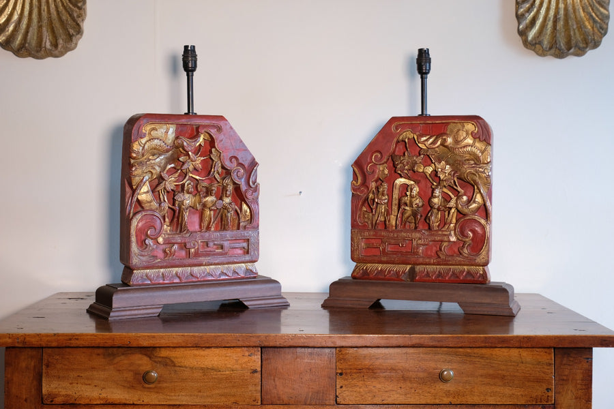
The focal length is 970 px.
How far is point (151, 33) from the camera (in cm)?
229.9
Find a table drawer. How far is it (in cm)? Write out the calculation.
Position in the image: (151, 376)
Edges: (42, 376), (259, 374)
Size in pixels = √((259 - 42)² + (376 - 374)²) = 217 px
Physical size ≈ 42.0 cm
Depth = focal length · physical size / size in pixels = 970 · 42.0 / 217 = 187.7 cm
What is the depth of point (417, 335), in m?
1.872
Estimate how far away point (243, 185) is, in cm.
213.4
